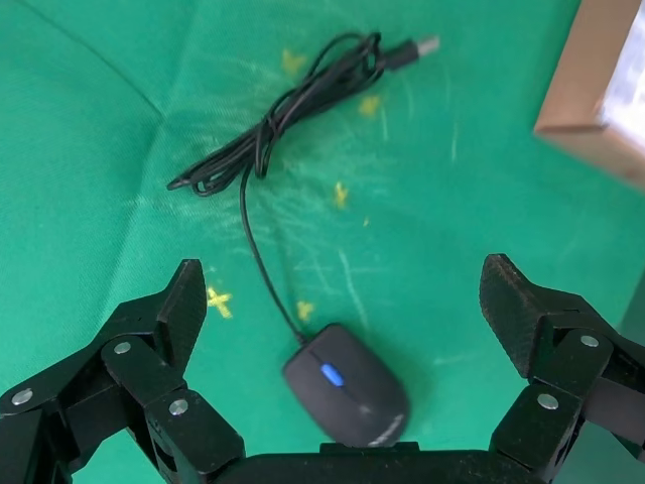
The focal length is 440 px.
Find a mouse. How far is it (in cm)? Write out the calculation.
Location: (348, 384)
Endpoints: (315, 420), (383, 362)
Size in pixels = √((383 − 315)² + (420 − 362)²) = 89 px
Actual size ≈ 6.1 cm
Distance = focal length × actual size / size in pixels = 440 × 6.1 / 89 = 30.2 cm
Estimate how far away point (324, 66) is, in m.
0.254
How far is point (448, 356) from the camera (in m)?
0.342
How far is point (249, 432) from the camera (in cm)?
29.4
